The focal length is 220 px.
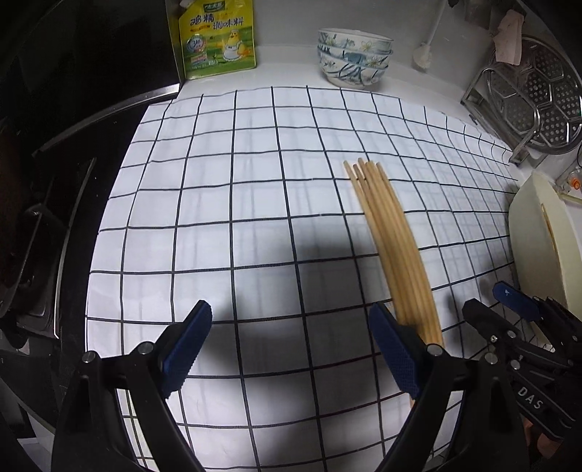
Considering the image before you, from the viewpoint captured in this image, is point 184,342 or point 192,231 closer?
point 184,342

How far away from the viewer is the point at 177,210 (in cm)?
17.2

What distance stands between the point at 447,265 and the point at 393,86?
1.220 feet

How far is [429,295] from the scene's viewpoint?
160 mm

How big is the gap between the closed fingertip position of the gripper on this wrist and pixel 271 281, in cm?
3.1

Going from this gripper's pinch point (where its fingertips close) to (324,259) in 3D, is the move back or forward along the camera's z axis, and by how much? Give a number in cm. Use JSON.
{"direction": "forward", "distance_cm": 3.8}

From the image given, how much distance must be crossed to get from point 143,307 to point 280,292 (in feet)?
0.349

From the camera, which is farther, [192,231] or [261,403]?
[192,231]

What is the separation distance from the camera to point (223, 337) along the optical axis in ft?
0.453

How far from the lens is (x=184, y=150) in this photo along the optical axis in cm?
20.0

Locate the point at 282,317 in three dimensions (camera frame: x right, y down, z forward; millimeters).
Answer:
(-5, 51, 148)

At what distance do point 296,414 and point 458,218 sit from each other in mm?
253

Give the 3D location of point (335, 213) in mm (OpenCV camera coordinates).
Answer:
(38, -26, 185)

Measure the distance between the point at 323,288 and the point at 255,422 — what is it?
111 mm

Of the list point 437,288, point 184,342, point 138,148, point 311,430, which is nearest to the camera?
point 184,342

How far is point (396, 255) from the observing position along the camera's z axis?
17.1cm

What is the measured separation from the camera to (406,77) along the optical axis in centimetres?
34.2

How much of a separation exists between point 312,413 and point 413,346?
0.096 m

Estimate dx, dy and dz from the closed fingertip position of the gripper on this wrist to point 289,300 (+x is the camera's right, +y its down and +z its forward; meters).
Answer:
(-0.001, 0.006, 0.023)

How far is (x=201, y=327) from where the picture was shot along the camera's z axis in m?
0.097

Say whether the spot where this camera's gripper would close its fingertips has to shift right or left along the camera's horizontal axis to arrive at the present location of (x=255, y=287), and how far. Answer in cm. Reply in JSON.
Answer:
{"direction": "left", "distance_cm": 2.5}

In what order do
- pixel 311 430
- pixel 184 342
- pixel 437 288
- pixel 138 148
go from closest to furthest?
pixel 184 342 → pixel 311 430 → pixel 437 288 → pixel 138 148

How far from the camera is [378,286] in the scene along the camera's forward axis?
16.3 centimetres

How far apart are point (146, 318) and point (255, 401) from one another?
9.9 cm

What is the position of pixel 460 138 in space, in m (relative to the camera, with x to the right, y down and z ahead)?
(0.293, -0.182, 0.268)

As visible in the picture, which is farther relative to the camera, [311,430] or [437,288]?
[437,288]

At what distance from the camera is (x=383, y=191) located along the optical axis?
0.197 meters
